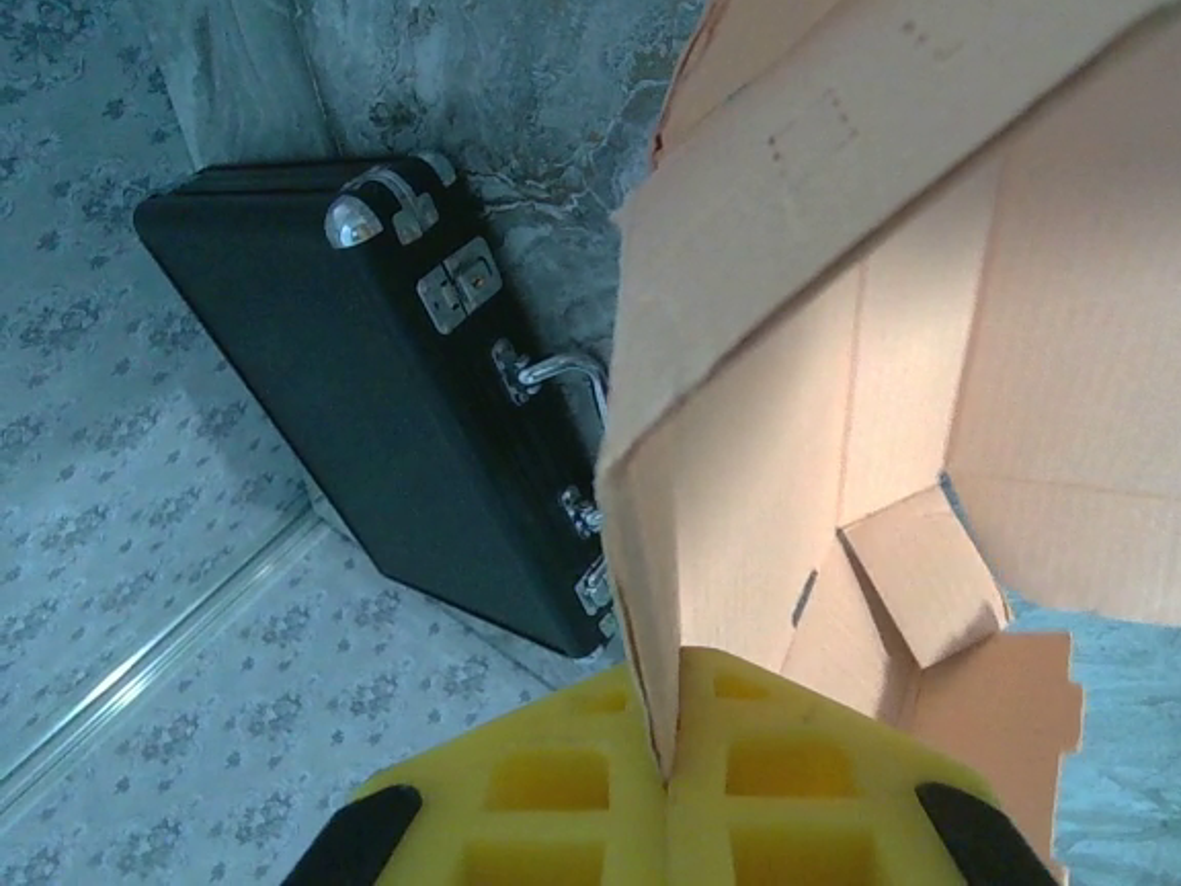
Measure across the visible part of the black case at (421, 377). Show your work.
Actual size: about 29.6 cm
Opposite edges: (269, 166), (602, 627)
Size in the image = sqrt((602 - 269)^2 + (627 - 166)^2) = 569 px
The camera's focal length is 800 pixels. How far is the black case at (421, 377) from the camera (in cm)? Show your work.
Depth = focal length * actual size / size in the image = 800 * 29.6 / 569 = 41.6 cm
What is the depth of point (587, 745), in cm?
7.1
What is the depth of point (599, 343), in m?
0.371
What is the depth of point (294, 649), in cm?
77.7
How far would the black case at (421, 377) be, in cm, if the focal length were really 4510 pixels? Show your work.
Depth = focal length * actual size / size in the image = 4510 * 29.6 / 569 = 234.6 cm
